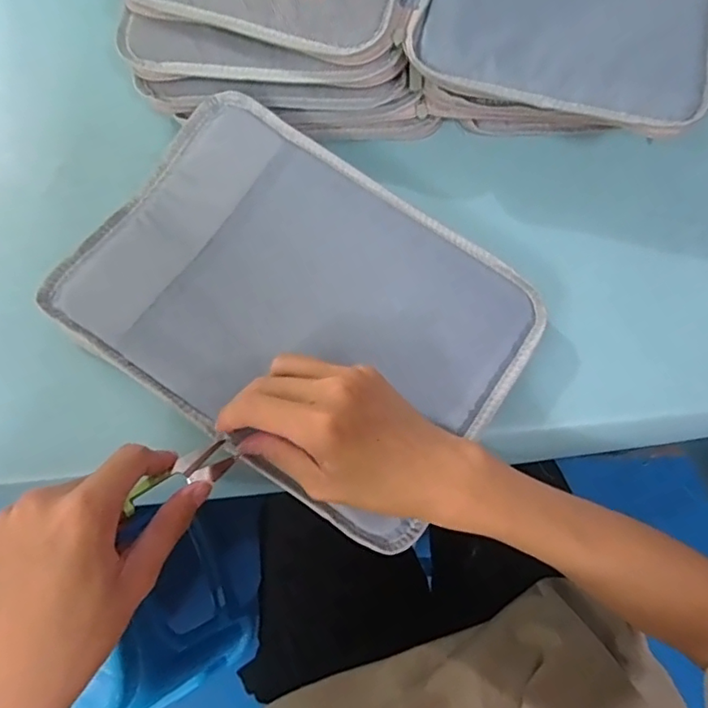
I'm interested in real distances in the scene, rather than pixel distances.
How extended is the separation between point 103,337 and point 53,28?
34.5cm

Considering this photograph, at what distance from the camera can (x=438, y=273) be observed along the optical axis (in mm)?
416

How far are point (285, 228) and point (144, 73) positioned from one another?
0.18m

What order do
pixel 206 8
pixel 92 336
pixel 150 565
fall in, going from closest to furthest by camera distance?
pixel 150 565 < pixel 92 336 < pixel 206 8

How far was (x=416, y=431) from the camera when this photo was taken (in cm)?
33.7

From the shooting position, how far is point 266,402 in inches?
12.47

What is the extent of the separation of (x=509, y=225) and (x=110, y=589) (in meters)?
0.39

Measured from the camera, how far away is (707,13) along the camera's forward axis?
0.42 m

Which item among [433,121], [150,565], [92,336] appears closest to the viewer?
[150,565]

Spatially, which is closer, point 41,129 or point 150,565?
point 150,565

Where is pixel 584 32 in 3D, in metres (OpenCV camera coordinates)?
(0.175, -0.244, 0.423)

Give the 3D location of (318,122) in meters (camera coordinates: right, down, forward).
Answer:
(-0.030, -0.196, 0.472)

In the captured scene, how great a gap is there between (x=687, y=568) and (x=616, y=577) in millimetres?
55

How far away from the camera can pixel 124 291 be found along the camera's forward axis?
40.0cm

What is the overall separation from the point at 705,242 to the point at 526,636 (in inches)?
14.98

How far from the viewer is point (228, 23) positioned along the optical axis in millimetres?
428

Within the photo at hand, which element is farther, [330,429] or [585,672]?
[585,672]

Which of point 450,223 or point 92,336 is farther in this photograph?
point 450,223

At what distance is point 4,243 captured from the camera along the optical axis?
1.535 ft

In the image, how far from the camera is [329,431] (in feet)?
0.99

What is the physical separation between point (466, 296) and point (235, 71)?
253 millimetres

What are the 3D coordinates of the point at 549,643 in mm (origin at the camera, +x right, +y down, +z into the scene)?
(175, 259, 499)

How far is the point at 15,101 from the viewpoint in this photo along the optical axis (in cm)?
50.2
